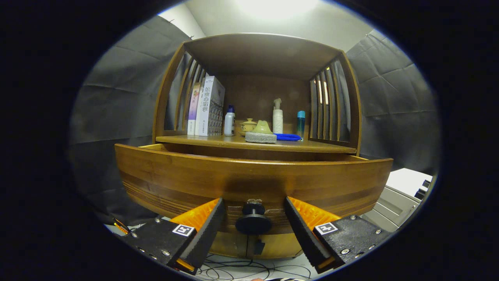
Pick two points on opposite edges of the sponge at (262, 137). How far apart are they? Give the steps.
True size ≈ 7.0 cm
Edges: (245, 136), (276, 139)
Size in the image = √((276 − 245)² + (139 − 136)²) = 31 px
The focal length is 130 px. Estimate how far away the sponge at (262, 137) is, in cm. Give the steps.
Distance from the camera = focal length × true size / size in the image = 130 × 7.0 / 31 = 29.4 cm
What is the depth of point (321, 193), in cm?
14.4
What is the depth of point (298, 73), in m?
0.501
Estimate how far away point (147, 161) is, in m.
0.140
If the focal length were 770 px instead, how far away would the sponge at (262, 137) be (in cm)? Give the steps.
Distance from the camera = focal length × true size / size in the image = 770 × 7.0 / 31 = 173.9 cm
